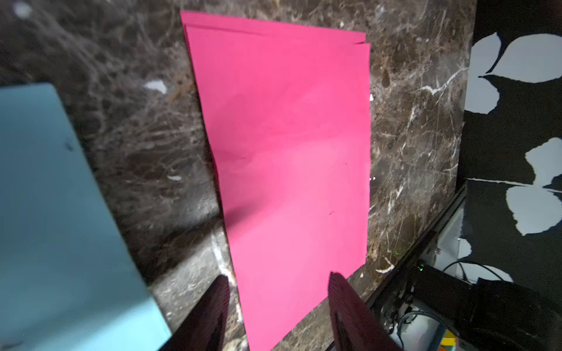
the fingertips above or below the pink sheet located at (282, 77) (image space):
below
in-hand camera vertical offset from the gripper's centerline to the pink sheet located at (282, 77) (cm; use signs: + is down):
-8
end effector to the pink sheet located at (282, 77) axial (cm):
8
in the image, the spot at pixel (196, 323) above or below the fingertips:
below
